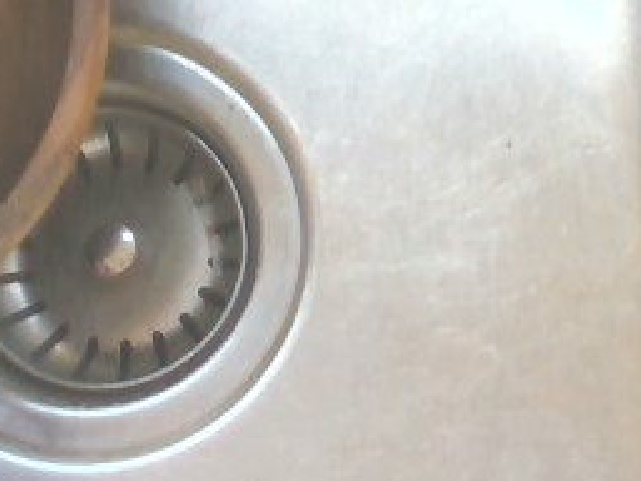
depth to the sink seen at (484, 244):
0.395 meters.
camera depth of the spot at pixel (136, 299):
0.402 meters.
the spot at pixel (246, 281) range from camera:
0.398 meters.
the spot at pixel (108, 281) depth estimate:
0.404 meters.
the spot at pixel (259, 1) distance from lens:
0.403 meters.
the spot at pixel (426, 26) depth estimate:
0.399 meters.
